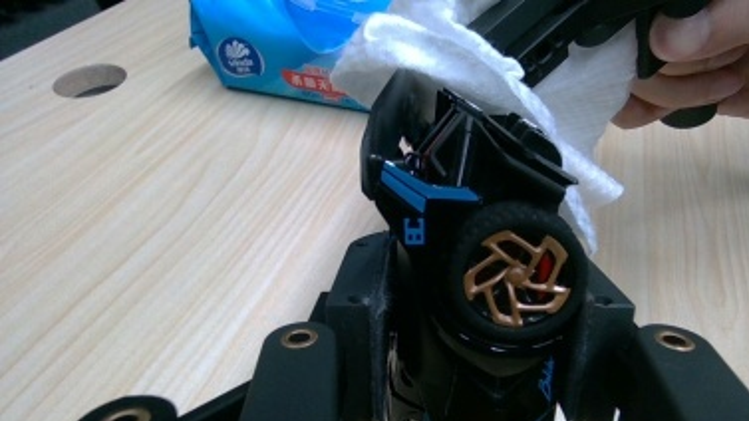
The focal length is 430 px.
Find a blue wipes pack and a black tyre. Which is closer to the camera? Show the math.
Blue wipes pack: at (271, 42), depth ≈ 28.4 cm
Black tyre: at (515, 279), depth ≈ 7.5 cm
Comparison: 7.5 < 28.4
Closer: black tyre
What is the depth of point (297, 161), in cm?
27.7
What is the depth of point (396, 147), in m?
0.082
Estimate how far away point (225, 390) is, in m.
0.181
